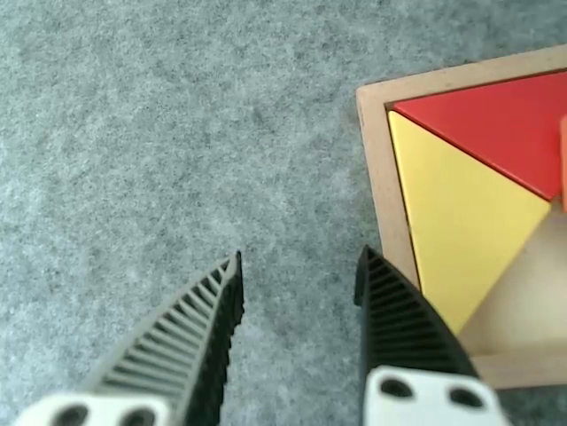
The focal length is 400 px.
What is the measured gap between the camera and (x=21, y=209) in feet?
0.650

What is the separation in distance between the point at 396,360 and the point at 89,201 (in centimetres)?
16.2

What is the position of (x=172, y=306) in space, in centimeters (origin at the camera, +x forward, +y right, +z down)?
(10.1, -2.8, 2.3)

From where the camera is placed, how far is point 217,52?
0.197 metres

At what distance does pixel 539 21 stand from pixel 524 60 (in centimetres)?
2.8

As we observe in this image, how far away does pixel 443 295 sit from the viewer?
14.3cm

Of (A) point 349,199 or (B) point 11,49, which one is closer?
(A) point 349,199

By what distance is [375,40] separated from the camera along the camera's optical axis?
7.15 inches

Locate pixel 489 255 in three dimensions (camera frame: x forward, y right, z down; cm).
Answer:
(14.3, 7.4, 1.5)

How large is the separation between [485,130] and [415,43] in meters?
0.053

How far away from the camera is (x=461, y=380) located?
0.244 ft

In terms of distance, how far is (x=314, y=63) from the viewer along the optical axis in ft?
0.607

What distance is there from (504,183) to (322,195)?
0.068m

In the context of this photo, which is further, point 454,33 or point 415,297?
point 454,33

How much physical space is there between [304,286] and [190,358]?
8.3 cm

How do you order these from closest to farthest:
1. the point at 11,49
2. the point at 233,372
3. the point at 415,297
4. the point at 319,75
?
the point at 415,297, the point at 233,372, the point at 319,75, the point at 11,49

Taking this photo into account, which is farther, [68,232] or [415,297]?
[68,232]

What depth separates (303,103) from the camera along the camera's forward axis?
181 millimetres

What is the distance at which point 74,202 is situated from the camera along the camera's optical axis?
7.59 inches

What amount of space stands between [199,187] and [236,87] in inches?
2.02

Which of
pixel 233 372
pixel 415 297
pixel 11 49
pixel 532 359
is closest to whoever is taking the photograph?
pixel 415 297

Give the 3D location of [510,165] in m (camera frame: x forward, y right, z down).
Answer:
(0.148, 0.085, -0.018)

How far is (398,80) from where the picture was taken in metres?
0.166
